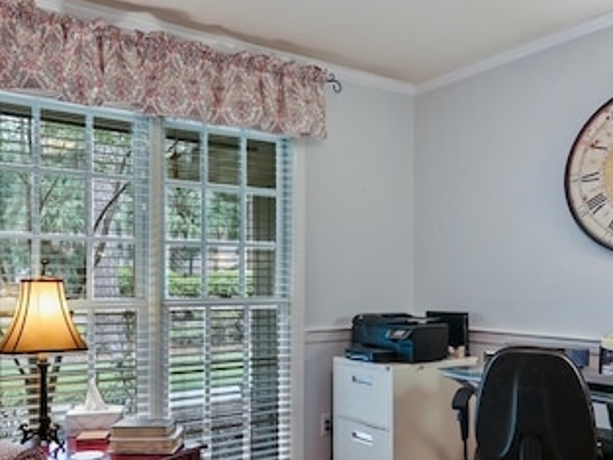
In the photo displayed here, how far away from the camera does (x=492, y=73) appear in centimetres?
364

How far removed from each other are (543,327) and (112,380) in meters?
2.24

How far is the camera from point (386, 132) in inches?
155

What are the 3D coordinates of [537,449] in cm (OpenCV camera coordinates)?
(83, 80, 221)

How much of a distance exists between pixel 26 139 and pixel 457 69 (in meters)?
2.49

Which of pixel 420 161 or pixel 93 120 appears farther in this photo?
pixel 420 161

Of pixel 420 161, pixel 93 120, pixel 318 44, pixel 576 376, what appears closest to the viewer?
pixel 576 376

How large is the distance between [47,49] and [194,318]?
4.68ft

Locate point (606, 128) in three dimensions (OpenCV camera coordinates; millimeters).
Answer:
(1434, -479, 3086)

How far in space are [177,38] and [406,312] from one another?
2.16m

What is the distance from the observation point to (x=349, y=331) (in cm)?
363

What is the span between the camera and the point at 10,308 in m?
2.54

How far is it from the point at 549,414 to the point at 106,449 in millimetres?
1628

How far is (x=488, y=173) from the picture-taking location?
11.9 feet

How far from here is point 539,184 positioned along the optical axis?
3.37 metres

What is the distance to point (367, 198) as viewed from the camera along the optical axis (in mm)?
3806

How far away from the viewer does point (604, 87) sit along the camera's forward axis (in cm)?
313

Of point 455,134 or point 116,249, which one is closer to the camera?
point 116,249

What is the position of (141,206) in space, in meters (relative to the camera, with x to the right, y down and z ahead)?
(-0.82, -0.11, 2.96)

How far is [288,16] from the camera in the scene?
300cm

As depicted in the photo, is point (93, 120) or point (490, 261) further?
point (490, 261)

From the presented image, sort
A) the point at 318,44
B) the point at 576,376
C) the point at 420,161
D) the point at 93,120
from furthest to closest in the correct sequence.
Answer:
1. the point at 420,161
2. the point at 318,44
3. the point at 93,120
4. the point at 576,376

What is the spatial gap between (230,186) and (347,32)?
992 mm
